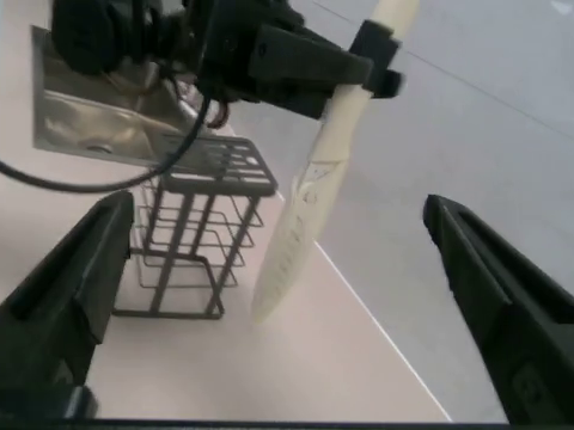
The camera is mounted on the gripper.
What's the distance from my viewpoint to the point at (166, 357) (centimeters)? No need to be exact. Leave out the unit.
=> 46
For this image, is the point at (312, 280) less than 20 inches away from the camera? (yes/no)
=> No
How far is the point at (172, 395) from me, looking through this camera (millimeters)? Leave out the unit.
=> 424
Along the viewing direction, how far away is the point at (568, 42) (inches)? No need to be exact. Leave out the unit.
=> 20
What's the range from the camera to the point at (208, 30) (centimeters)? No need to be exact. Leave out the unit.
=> 23
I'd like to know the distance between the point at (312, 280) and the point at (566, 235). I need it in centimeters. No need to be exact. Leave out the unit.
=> 40
